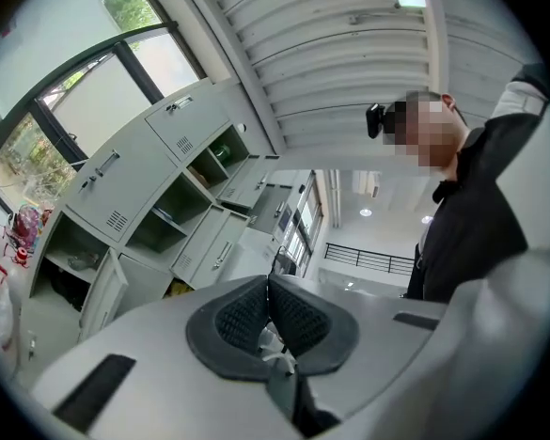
- I want the one farther from the camera, pixel 337,145 or the lockers at 147,188.
- In terms of distance to the camera, between pixel 337,145 and the lockers at 147,188 the larger belongs to pixel 337,145.
- Pixel 336,194 vs pixel 288,231, which is nearer the lens?
- Of pixel 336,194 and pixel 288,231, the camera is closer to pixel 288,231.
- Which is the closer of the two, pixel 390,154 or pixel 218,90?
- Depth-wise, of pixel 390,154 and pixel 218,90, the nearer is pixel 218,90.
- What's the depth of pixel 306,88 in this frame? Measure in feet.
- From the lens, pixel 306,88 is about 4.0 feet away.
- What's the distance to pixel 300,115 from the camera position? Measure in feet.
- Along the camera's viewing axis, pixel 300,115 is 5.0 feet out.
- Between pixel 337,145 and the lockers at 147,188, what's the distance? Measure in feet.
- The lockers at 147,188 lies at a distance from pixel 337,145 of about 6.7 feet.
- Please determine how far apart pixel 300,115 and pixel 288,231 are. Measure in feet.
- The actual distance between pixel 300,115 and pixel 288,231 is close to 8.4 feet.
